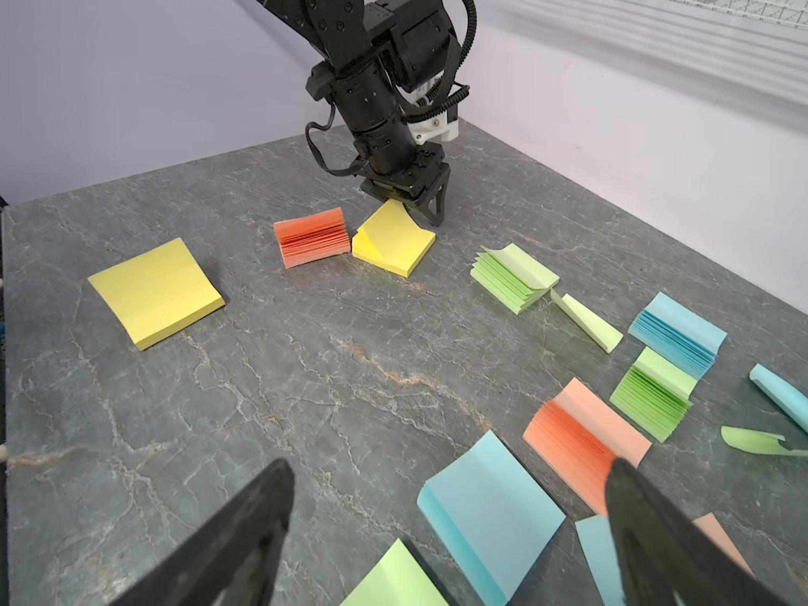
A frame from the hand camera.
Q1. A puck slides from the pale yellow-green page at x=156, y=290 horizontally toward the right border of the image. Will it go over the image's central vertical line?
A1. yes

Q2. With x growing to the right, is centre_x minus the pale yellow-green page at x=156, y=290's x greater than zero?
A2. yes

